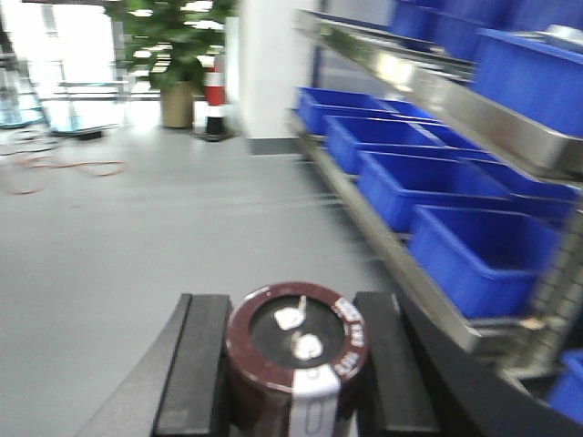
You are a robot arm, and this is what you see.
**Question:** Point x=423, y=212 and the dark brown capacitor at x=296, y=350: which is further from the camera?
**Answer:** point x=423, y=212

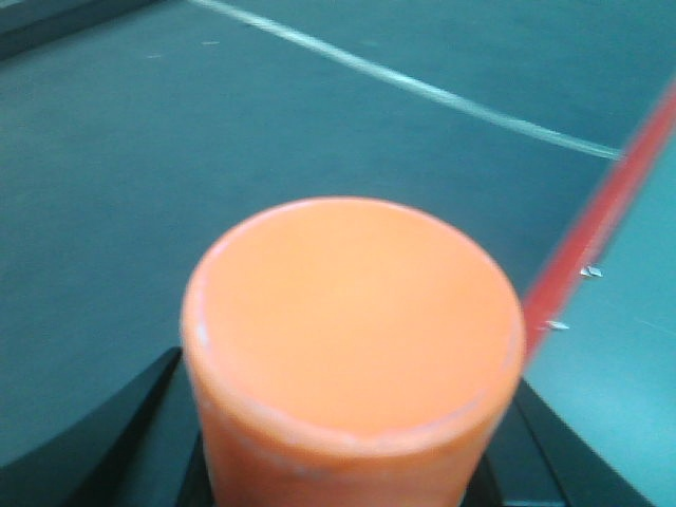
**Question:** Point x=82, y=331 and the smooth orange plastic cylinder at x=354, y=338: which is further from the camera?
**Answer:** point x=82, y=331

